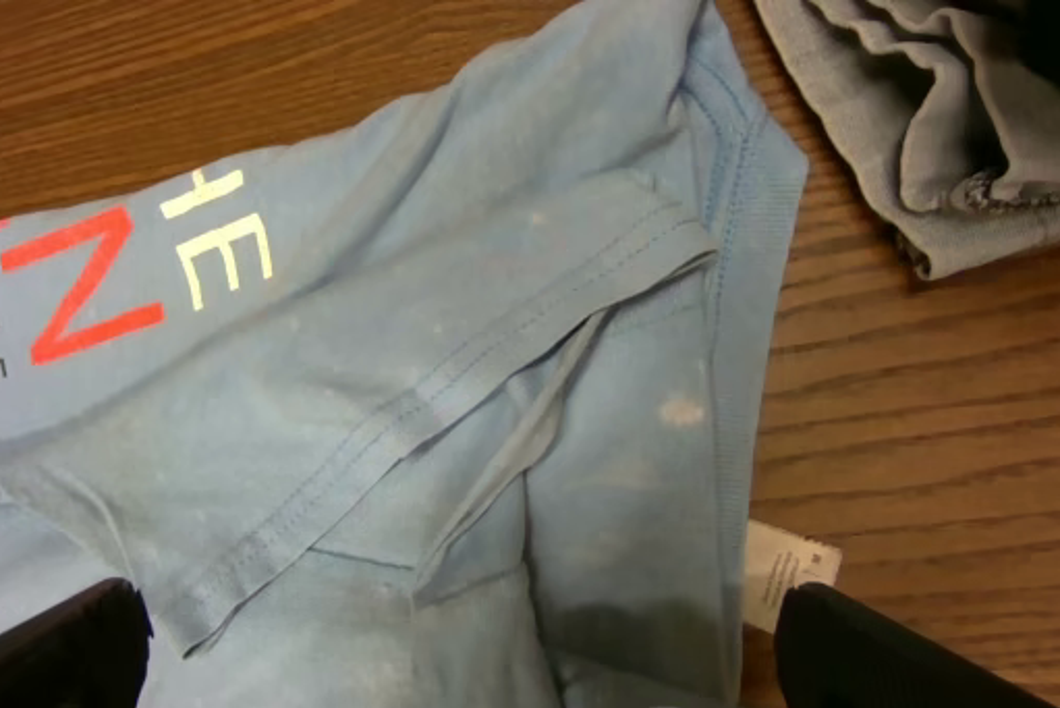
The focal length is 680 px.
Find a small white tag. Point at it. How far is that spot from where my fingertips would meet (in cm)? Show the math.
Where the fingertips would meet: pixel (459, 618), depth ≈ 9.5 cm
Small white tag: pixel (787, 561), depth ≈ 17.7 cm
Ahead = object depth - fingertip depth = 17.7 - 9.5 = 8.2 cm
Right of the fingertips ≈ 8.6 cm
Down from the fingertips ≈ 1.5 cm
Straight-line distance = sqrt(ahead^2 + right^2 + down^2) = sqrt(8.2^2 + 8.6^2 + 1.5^2) = 12.0 cm
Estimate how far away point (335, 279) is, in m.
0.205
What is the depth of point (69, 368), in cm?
23.6
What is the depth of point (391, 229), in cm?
20.0
